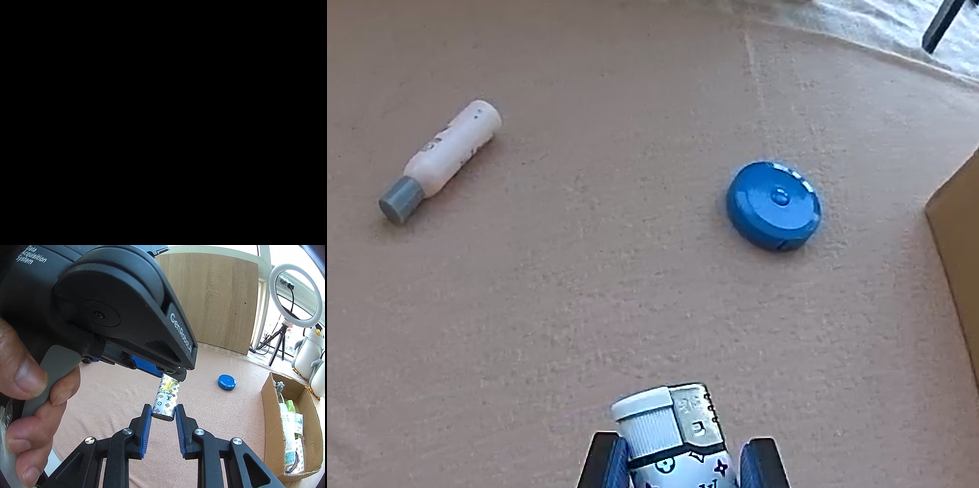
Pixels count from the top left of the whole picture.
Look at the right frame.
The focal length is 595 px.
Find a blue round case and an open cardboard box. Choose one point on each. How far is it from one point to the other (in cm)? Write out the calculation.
Blue round case: at (775, 203), depth ≈ 30.0 cm
Open cardboard box: at (968, 314), depth ≈ 31.5 cm
Gap in the image plane ≈ 13.1 cm
Depth gap = 31.5 - 30.0 = 1.5 cm
Straight-line distance = √(gap in the image plane² + depth gap²) = √(13.1² + 1.5²) = 13.2 cm
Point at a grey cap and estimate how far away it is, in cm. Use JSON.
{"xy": [403, 200], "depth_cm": 23.9}
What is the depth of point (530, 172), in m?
0.281
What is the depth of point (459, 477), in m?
0.210
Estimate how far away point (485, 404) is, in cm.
22.6
